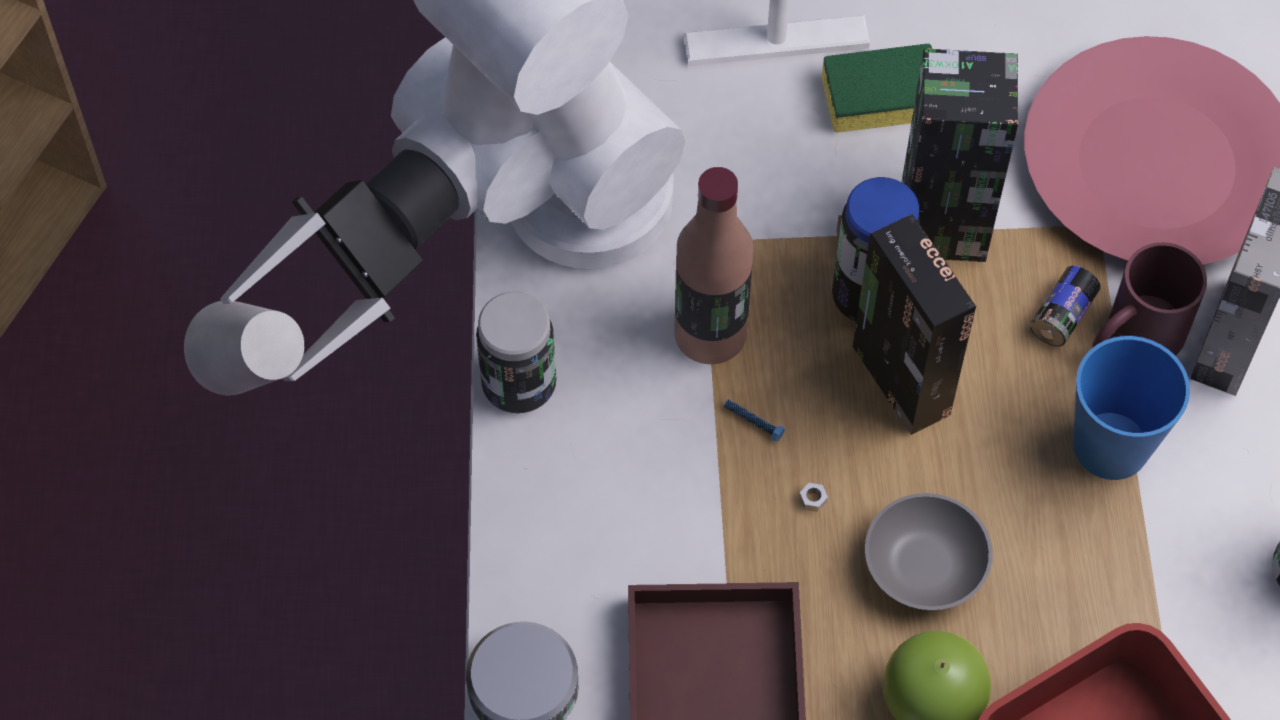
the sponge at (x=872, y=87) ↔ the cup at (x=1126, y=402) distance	0.4 m
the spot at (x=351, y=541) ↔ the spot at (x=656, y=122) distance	1.0 m
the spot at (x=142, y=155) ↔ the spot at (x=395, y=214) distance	1.3 m
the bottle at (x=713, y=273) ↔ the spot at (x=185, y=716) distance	1.1 m
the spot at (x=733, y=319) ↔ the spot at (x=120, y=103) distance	1.4 m
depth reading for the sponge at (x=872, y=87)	2.2 m
